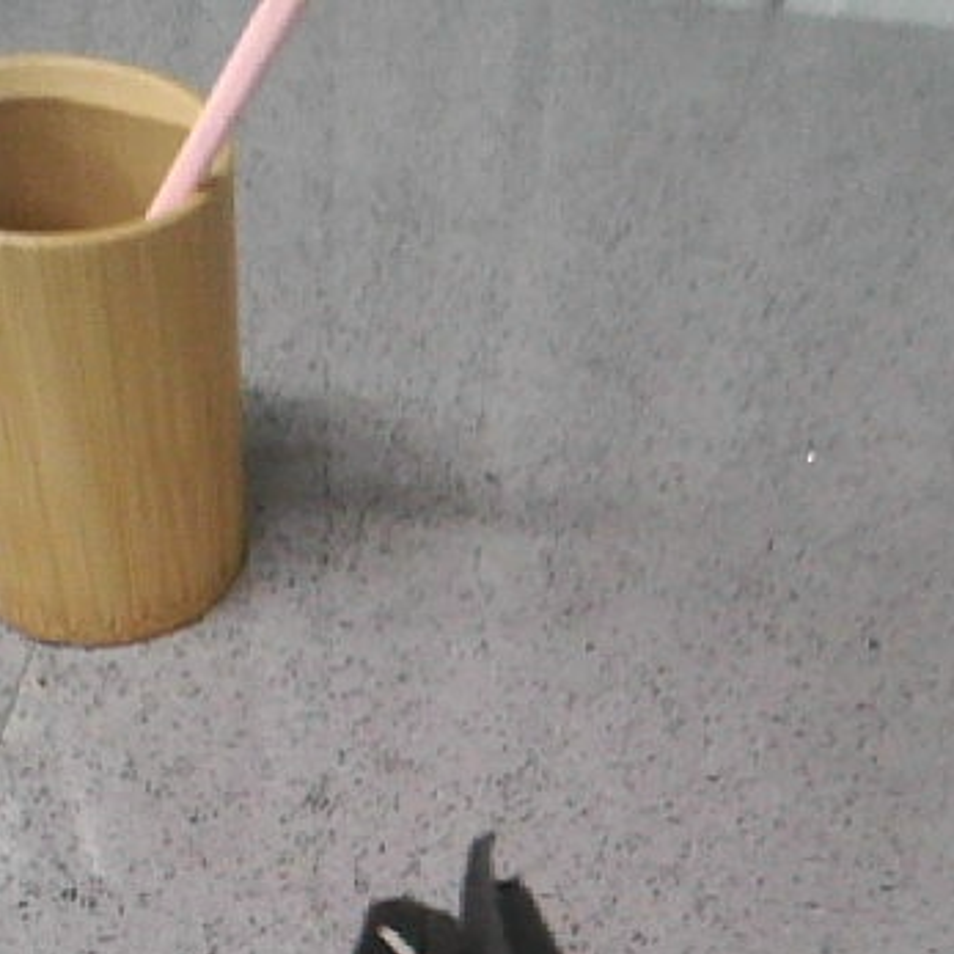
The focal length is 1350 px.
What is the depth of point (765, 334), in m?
0.494
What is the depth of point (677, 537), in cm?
42.1
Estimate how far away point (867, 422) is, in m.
0.464
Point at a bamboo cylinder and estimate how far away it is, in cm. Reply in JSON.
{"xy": [67, 323], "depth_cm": 29.4}
